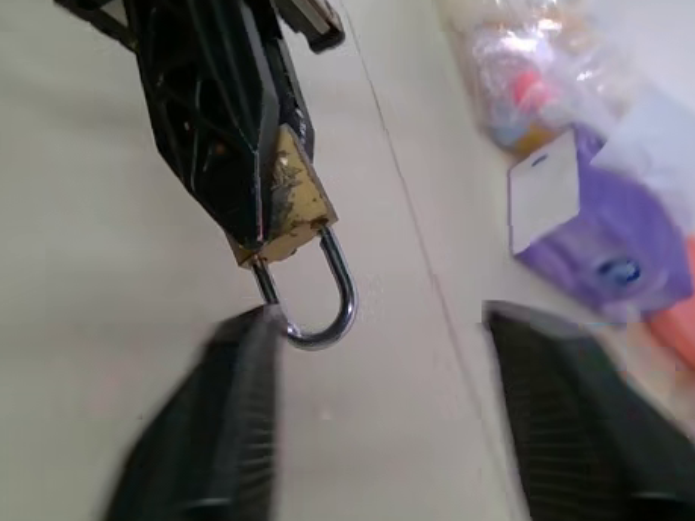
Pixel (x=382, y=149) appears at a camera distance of 0.409 meters.
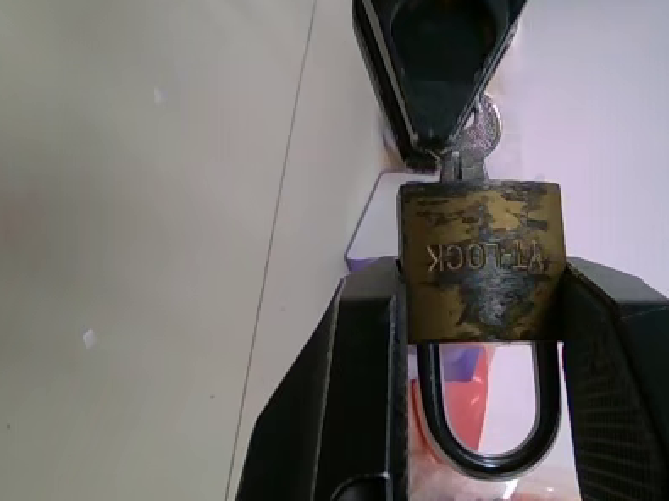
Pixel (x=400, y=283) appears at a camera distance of 0.095 meters.
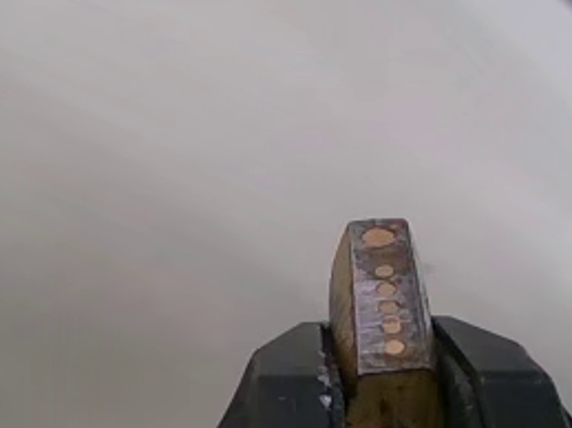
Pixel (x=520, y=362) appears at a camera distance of 0.082 meters.
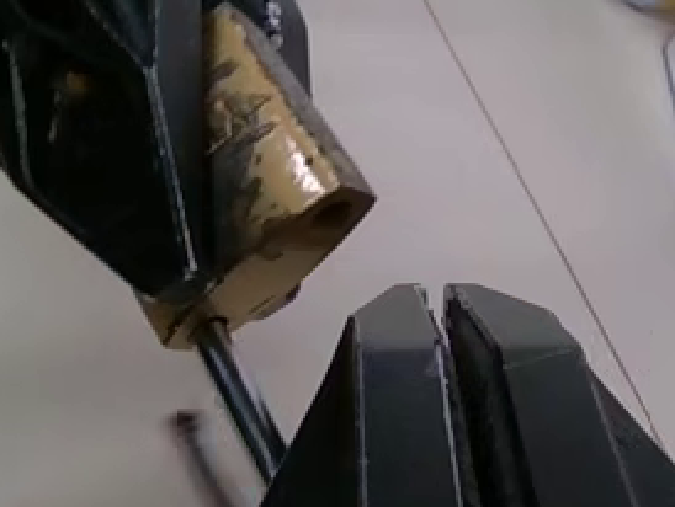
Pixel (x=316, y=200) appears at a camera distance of 0.088 meters.
